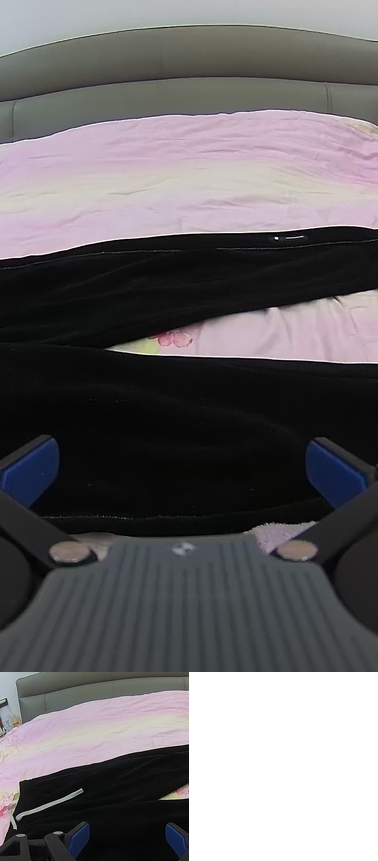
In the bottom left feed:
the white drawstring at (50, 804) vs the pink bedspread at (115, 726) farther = The pink bedspread
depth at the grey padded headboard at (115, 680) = 1362 millimeters
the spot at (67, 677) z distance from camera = 1406 millimeters
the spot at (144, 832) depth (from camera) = 326 millimeters
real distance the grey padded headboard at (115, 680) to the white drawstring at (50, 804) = 1259 millimeters
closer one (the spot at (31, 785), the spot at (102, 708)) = The spot at (31, 785)
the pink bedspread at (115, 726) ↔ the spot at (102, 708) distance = 248 millimeters
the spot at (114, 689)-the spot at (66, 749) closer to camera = The spot at (66, 749)
